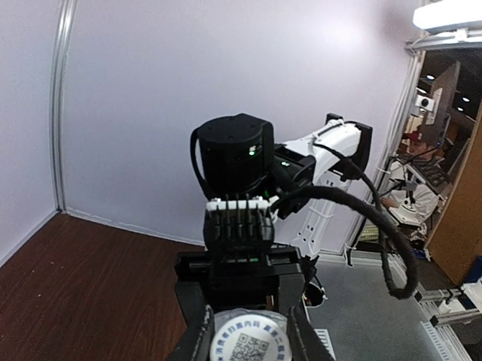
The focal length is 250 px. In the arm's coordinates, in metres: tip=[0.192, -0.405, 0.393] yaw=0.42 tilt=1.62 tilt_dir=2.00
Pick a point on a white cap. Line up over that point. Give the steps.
White cap: at (248, 336)
Where the gripper would land: below the picture
Gap right in the picture ~ -0.002 m
Gap up in the picture ~ -0.014 m, after correcting for the viewing angle (in raw pixels, the point is above the landing spot)
Picture right, in the arm's axes = (cos(yaw), sin(yaw)) = (cos(0.42), sin(0.42)) = (0.913, 0.408)
Picture up, in the arm's axes = (-sin(yaw), cos(yaw)) = (-0.408, 0.913)
Move = gap right * picture right + gap up * picture up = -0.002 * (0.913, 0.408) + (-0.014) * (-0.408, 0.913) = (0.004, -0.014) m
New position = tip + move = (0.192, -0.405) + (0.004, -0.014) = (0.196, -0.419) m
Length of the move = sqrt(0.004**2 + (-0.014)**2) = 0.015 m
Already lined up (within 0.02 m)? 0.015 < 0.02, so yes
